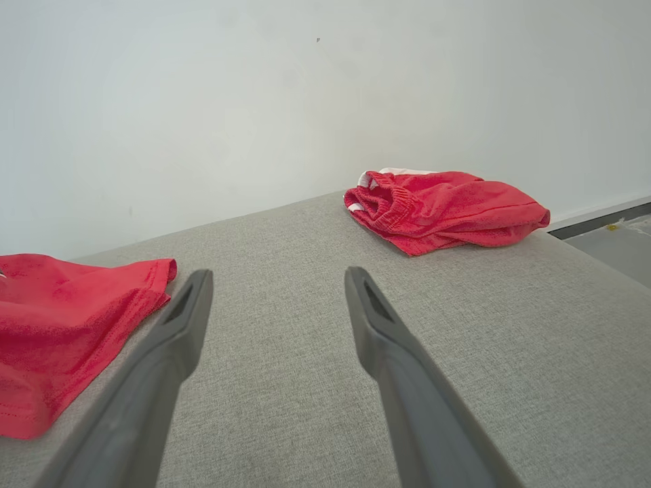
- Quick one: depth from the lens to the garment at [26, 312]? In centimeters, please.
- approx. 20.1 centimeters
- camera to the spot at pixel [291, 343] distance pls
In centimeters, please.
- approx. 23.4 centimeters
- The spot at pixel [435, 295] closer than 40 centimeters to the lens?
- yes
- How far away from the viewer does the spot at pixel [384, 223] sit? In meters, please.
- approx. 0.321 meters
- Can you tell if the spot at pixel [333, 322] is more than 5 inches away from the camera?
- yes
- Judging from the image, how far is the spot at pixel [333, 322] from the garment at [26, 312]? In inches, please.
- approx. 8.6 inches
